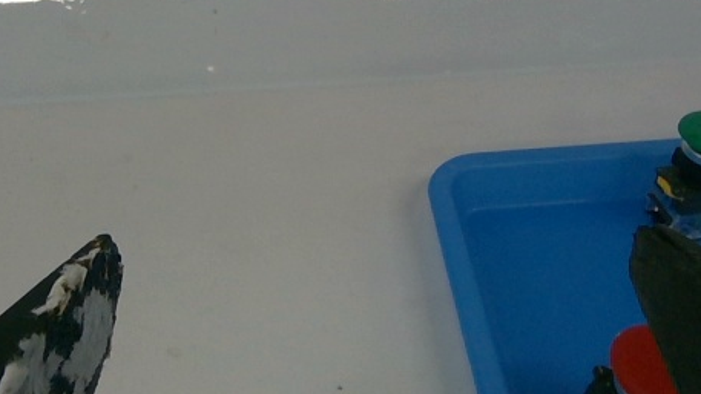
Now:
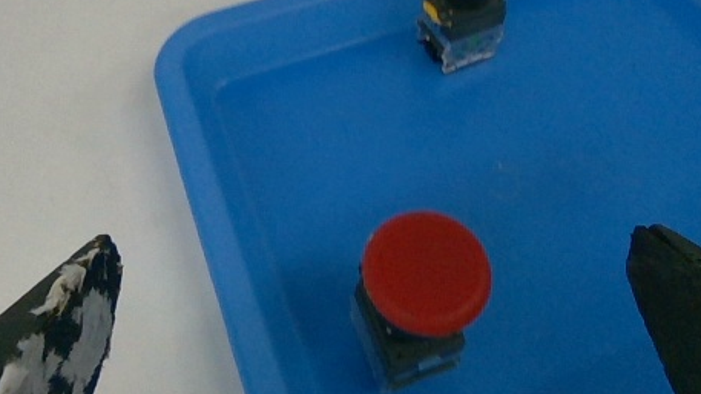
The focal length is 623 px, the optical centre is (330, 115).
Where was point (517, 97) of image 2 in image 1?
out of view
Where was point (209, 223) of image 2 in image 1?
[467, 309]
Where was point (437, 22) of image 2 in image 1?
[670, 195]
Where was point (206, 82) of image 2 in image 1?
[462, 206]
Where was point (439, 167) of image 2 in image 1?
hidden
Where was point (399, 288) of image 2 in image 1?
[642, 378]
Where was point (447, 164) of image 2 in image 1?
hidden
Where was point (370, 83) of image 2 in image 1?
[599, 237]
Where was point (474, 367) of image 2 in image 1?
out of view
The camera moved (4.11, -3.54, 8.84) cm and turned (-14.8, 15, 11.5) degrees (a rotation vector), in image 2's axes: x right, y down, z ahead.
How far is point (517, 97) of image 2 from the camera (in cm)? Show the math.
Same point in image 1: out of view, so can't triangulate
Estimated depth ≈ 31.8 cm
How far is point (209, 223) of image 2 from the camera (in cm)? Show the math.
Same point in image 1: (467, 309)
Lens distortion: small
With the camera's turn undone = (467, 309) rotated by (14.8, -15, -11.5) degrees = (318, 127)
Parallax in x = 318 - 209 = 109 px
Pixels from centre = 318 - 330 = -12 px
Depth = (focal length × move right - pixels from centre × move ahead) / parallax = (623 × 4.11 - (-12) × 8.84) / 109 = (2560.53 - (-106.08)) / 109 = 2666.61 / 109 = 24.5 cm
